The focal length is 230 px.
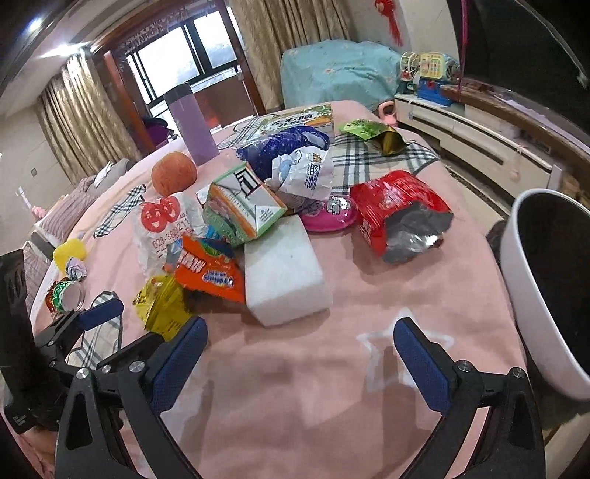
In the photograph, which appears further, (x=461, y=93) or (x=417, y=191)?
(x=461, y=93)

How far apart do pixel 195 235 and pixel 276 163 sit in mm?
114

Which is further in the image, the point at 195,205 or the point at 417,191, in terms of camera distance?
the point at 195,205

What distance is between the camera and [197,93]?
267.2 cm

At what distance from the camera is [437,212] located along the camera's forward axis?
0.125 meters

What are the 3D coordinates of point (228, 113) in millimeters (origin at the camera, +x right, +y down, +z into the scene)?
(-1155, -2269, 3050)

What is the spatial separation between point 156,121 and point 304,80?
2.322m

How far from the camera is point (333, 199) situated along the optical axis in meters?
0.202

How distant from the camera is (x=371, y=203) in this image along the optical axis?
14.9cm

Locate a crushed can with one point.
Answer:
(65, 297)

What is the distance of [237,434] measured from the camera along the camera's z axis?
10.0cm

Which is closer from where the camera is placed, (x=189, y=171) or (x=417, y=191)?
(x=417, y=191)

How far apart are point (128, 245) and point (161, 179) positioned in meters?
0.136

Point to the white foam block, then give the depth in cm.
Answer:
[284, 267], 13.9 cm

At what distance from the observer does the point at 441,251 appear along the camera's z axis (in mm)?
145

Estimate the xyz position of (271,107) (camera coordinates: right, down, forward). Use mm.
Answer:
(-287, -1515, 2000)

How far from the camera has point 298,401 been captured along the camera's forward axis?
0.109 meters

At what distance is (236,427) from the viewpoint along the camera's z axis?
0.103 meters

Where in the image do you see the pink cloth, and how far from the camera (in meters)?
(295, 387), 0.116 meters

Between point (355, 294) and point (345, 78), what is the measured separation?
5.292ft

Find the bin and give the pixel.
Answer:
(546,280)
